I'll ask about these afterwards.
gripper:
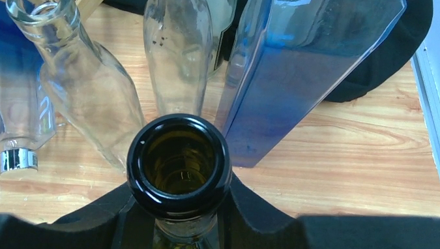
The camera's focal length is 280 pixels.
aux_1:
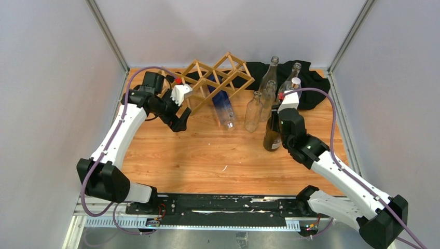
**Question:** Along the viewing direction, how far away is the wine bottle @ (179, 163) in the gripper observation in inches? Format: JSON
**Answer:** {"result_in": 4.8}

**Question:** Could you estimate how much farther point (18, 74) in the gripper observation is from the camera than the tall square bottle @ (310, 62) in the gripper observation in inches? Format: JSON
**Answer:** {"result_in": 5.0}

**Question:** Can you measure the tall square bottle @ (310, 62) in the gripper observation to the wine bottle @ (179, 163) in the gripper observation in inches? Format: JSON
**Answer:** {"result_in": 3.6}

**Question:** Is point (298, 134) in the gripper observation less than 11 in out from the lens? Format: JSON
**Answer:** {"result": false}

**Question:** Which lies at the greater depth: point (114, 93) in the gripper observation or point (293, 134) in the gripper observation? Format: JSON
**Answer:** {"result": "point (293, 134) in the gripper observation"}

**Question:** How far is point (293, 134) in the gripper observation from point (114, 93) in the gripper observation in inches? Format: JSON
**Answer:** {"result_in": 11.0}

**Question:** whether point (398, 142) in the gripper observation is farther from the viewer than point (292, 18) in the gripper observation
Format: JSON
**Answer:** {"result": true}

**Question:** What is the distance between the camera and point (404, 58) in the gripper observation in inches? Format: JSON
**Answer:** {"result_in": 16.2}

